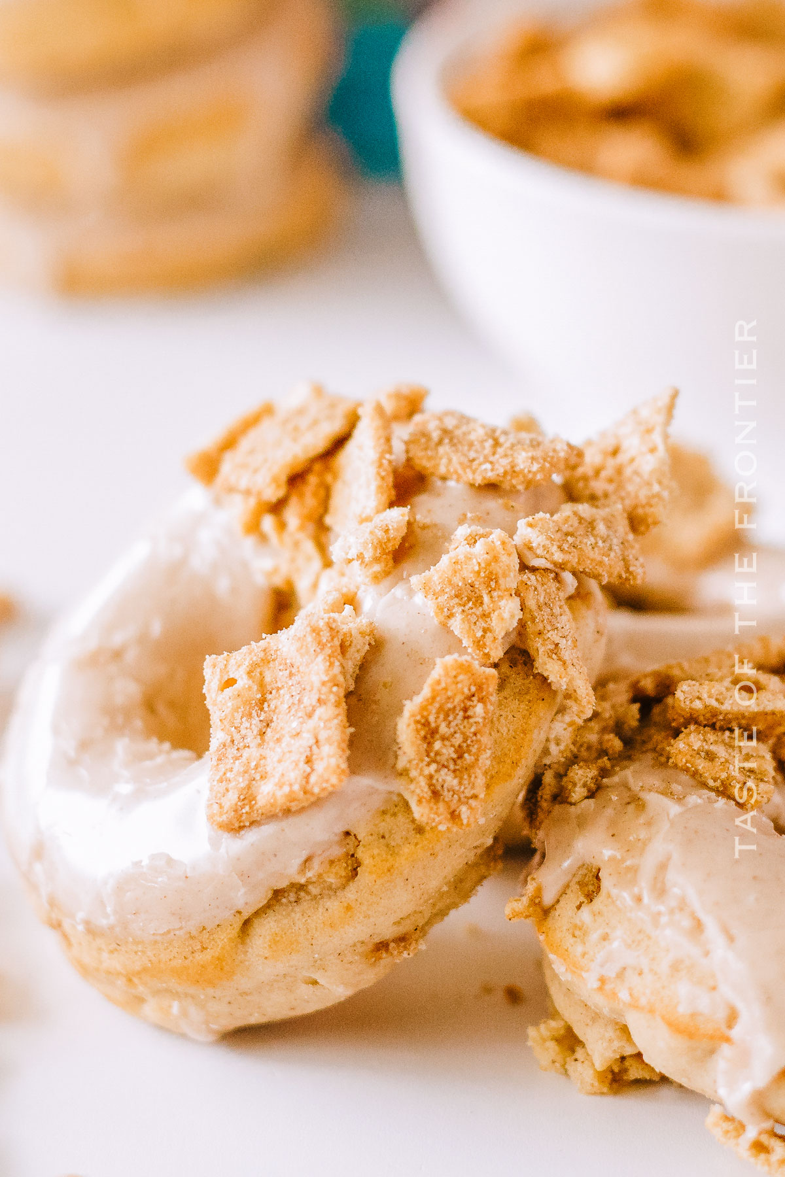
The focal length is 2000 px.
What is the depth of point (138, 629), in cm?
24.2
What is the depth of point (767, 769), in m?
0.22
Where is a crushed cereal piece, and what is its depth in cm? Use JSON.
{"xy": [280, 718], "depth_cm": 20.9}
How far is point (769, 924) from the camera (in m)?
0.20
